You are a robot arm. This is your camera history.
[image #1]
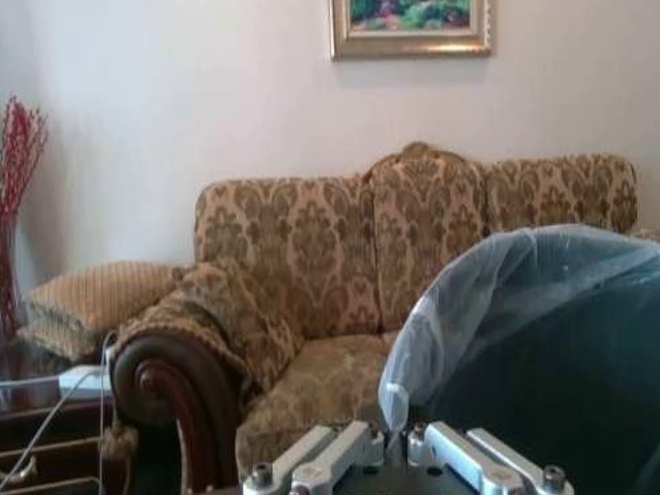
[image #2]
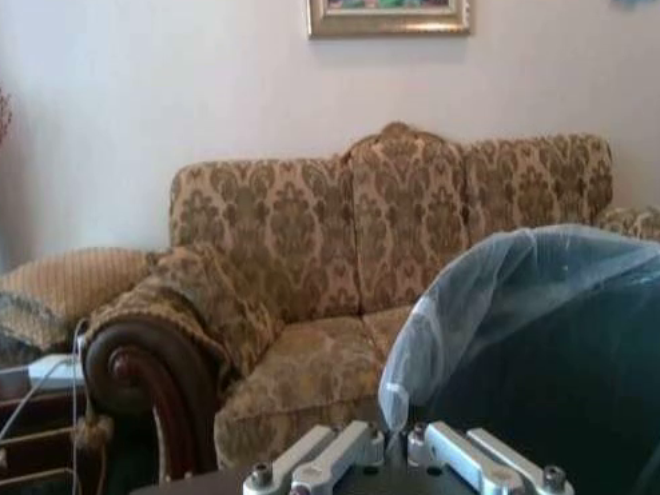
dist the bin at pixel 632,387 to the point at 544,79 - 2.32 m
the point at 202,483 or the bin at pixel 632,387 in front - The bin at pixel 632,387
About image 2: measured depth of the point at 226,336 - 1.37 m
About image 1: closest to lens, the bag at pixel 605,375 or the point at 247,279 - The bag at pixel 605,375
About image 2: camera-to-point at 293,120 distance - 2.11 m
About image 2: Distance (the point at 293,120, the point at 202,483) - 1.49 m
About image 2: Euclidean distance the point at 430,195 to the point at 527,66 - 0.85 m
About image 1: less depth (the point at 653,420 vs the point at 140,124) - The point at 653,420
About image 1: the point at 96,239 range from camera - 2.09 m
